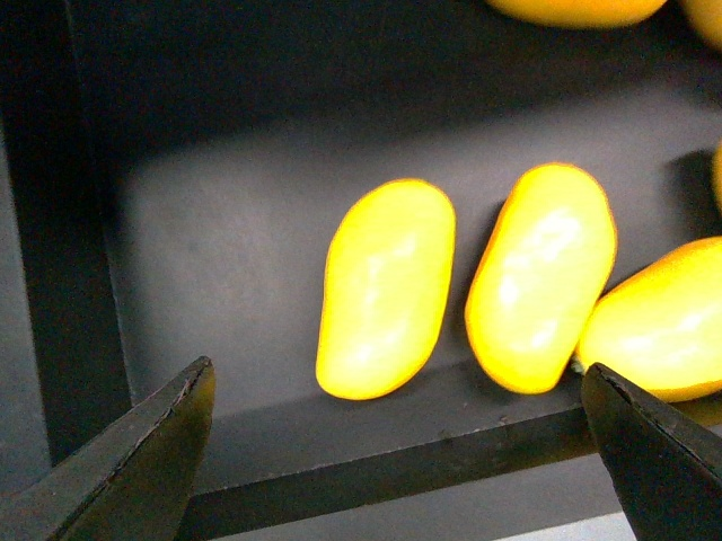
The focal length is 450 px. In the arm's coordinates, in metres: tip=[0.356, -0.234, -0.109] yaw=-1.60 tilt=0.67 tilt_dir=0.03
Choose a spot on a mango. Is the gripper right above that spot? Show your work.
Mango: pixel (388, 287)
Where the gripper would land: (387, 361)
Gap right in the picture ≈ 0.000 m
Gap up in the picture ≈ 0.029 m
Picture right, in the arm's axes = (cos(yaw), sin(yaw)) = (cos(-1.60), sin(-1.60)) = (-0.029, -1.000)
Picture up, in the arm's axes = (-sin(yaw), cos(yaw)) = (1.000, -0.029)
Move = gap right * picture right + gap up * picture up = 0.000 * (-0.029, -1.000) + 0.029 * (1.000, -0.029) = (0.029, -0.001) m
New position = tip + move = (0.356, -0.234) + (0.029, -0.001) = (0.385, -0.235) m
Length of the move = sqrt(0.029^2 + (-0.001)^2) = 0.029 m
Lined up (within 0.02 m)? 0.029 >= 0.02, so no
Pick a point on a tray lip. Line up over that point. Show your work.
Tray lip: pixel (452, 445)
Where the gripper would land: (387, 361)
Gap right in the picture ≈ 0.030 m
Gap up in the picture ≈ -0.037 m
Picture right, in the arm's axes = (cos(yaw), sin(yaw)) = (cos(-1.60), sin(-1.60)) = (-0.029, -1.000)
Picture up, in the arm's axes = (-sin(yaw), cos(yaw)) = (1.000, -0.029)
Move = gap right * picture right + gap up * picture up = 0.030 * (-0.029, -1.000) + (-0.037) * (1.000, -0.029) = (-0.038, -0.029) m
New position = tip + move = (0.356, -0.234) + (-0.038, -0.029) = (0.318, -0.263) m
Length of the move = sqrt((-0.038)^2 + (-0.029)^2) = 0.048 m
Lined up already (within 0.02 m)? 0.048 >= 0.02, so no
